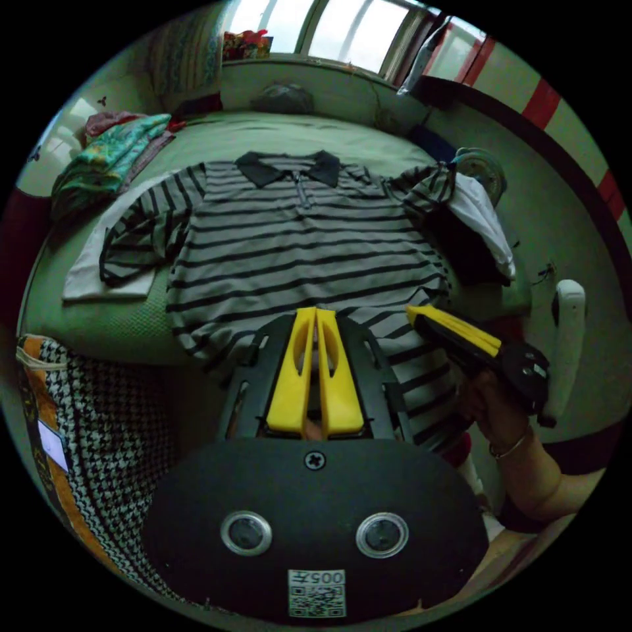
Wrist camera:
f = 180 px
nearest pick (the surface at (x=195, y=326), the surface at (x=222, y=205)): surface at (x=195, y=326)
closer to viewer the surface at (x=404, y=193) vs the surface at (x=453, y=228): surface at (x=453, y=228)
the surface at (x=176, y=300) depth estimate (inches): 8.7
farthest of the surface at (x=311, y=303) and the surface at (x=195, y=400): surface at (x=195, y=400)
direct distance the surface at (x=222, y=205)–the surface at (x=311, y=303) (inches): 10.2
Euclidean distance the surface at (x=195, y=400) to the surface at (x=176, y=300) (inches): 18.3
